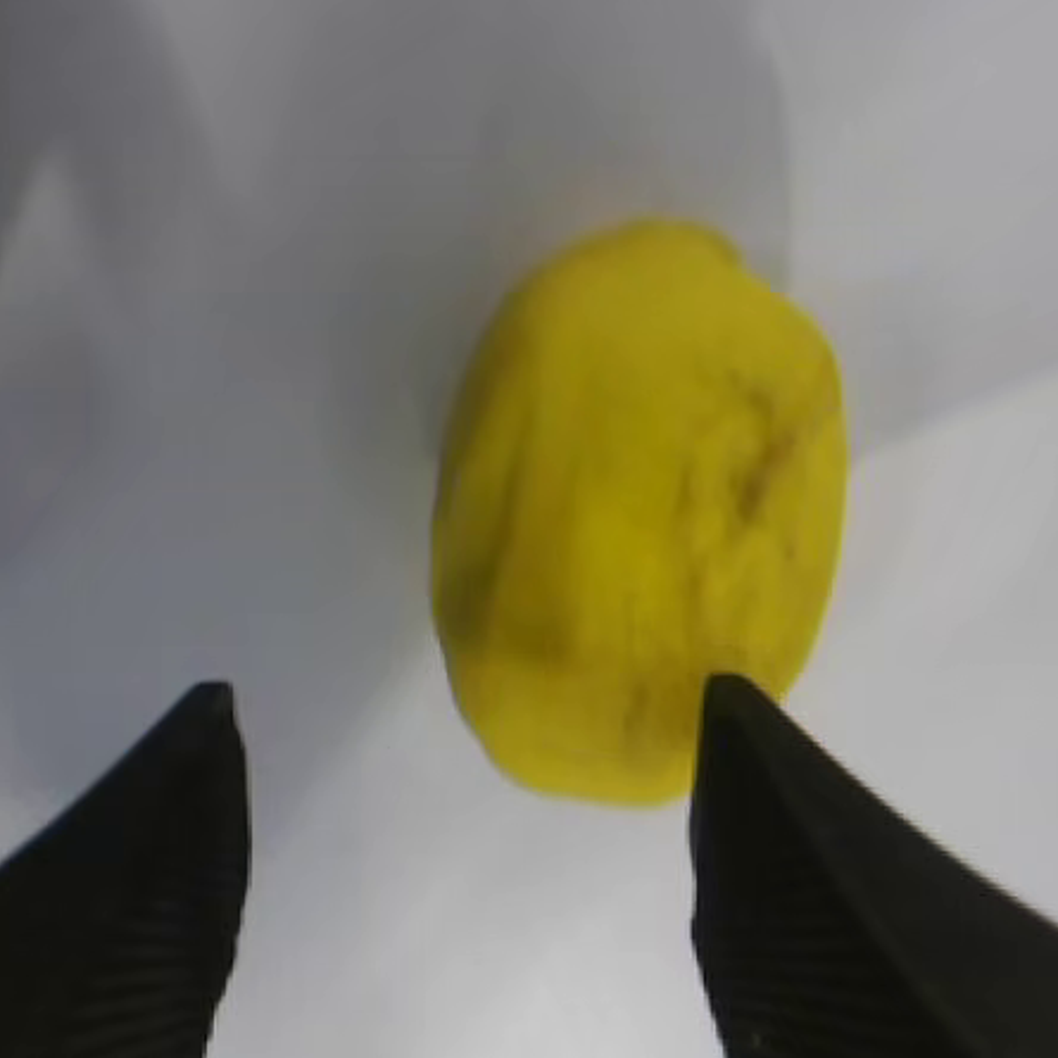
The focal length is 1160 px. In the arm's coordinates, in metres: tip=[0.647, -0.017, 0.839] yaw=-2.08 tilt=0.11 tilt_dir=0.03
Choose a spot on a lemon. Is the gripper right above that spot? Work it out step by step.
Lemon: pixel (638, 543)
Going straight down, the gripper lands at: (463, 709)
Offset right in the image: about 0.018 m
Offset up in the image: about 0.021 m
Image right, in the arm's axes = (cos(yaw), sin(yaw)) = (cos(-2.08), sin(-2.08)) = (-0.487, -0.873)
Image up, in the arm's axes = (-sin(yaw), cos(yaw)) = (0.873, -0.487)
Move = offset right * image right + offset up * image up = 0.018 * (-0.487, -0.873) + 0.021 * (0.873, -0.487) = (0.010, -0.026) m
Target = tip + move = (0.647, -0.017) + (0.010, -0.026) = (0.657, -0.043) m
Distance to move = sqrt(0.010^2 + (-0.026)^2) = 0.028 m
Lined up (within 0.02 m)? 0.028 >= 0.02, so no
